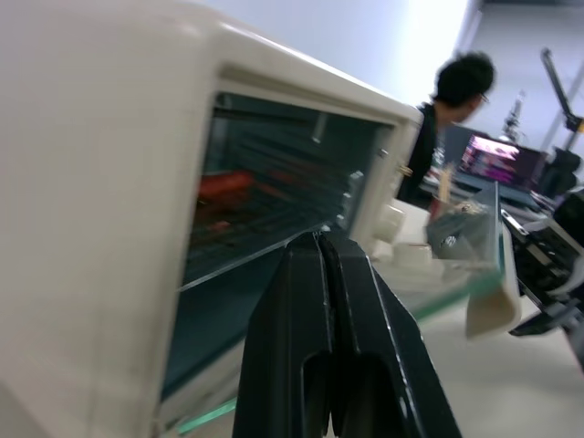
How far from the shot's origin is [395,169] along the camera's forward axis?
35.0 cm

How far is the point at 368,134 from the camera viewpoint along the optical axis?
34.2 cm

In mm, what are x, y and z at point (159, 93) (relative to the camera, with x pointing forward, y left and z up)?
(99, 36, 35)

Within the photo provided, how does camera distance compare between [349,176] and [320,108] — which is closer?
[320,108]

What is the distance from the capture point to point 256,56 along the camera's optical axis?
11.5 centimetres

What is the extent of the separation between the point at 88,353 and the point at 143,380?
23 millimetres

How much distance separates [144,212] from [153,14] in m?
0.054

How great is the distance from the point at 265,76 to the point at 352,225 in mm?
268

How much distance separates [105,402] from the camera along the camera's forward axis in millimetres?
132

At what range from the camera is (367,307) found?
2.51 inches

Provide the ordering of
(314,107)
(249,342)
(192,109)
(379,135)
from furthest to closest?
(379,135) → (314,107) → (192,109) → (249,342)

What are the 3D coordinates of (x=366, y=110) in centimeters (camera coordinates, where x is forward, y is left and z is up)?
(23.7, -4.9, 7.2)

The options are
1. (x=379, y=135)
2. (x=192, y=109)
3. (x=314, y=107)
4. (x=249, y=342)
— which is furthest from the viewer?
(x=379, y=135)

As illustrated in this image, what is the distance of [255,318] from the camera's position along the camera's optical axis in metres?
0.069

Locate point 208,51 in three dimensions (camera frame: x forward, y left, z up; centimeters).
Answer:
(9.6, 2.2, 4.5)

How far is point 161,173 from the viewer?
103 millimetres

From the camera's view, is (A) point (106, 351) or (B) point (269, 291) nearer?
(B) point (269, 291)

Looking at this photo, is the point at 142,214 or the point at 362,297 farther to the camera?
the point at 142,214

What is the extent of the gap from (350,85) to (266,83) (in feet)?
0.240

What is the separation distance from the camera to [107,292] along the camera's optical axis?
0.118 metres

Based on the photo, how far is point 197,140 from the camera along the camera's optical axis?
0.101 m

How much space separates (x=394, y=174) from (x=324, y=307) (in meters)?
0.311

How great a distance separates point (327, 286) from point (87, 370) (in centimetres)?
11.1
